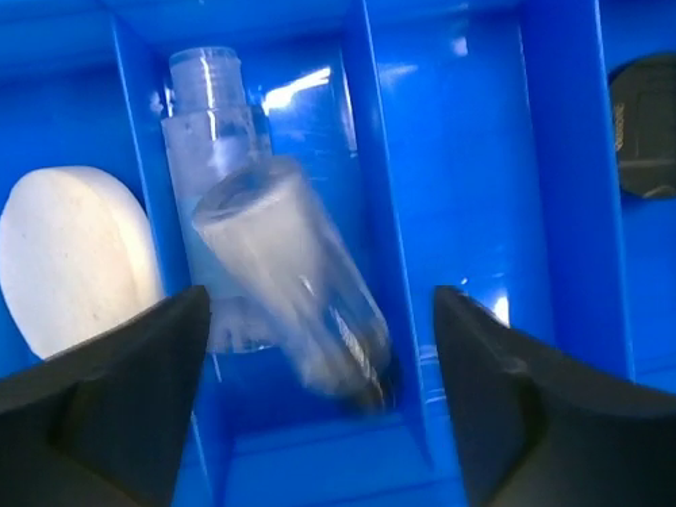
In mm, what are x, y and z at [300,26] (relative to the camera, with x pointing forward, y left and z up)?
(208, 15, 91)

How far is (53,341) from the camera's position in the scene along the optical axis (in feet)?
0.705

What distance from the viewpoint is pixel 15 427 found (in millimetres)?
62

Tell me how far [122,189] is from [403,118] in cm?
12.3

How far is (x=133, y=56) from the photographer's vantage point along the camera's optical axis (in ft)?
0.582

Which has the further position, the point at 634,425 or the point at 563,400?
the point at 563,400

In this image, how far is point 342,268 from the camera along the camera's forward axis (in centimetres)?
19.9

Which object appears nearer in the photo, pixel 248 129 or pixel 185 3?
pixel 185 3

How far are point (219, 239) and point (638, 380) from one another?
0.700 feet

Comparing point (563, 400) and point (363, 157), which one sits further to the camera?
point (363, 157)

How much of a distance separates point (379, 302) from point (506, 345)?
0.144 m

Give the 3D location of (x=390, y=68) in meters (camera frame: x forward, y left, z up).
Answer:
(0.232, -0.023, 0.082)

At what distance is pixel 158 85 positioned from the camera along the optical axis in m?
0.199

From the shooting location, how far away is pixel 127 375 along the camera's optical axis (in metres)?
0.094

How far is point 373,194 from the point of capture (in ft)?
0.712

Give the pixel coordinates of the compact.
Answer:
[668,126]

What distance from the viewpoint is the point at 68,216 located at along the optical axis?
0.634 ft

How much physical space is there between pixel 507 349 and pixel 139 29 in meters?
0.162

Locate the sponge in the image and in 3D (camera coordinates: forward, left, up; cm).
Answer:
[70,261], at (19.8, 10.1, -0.3)
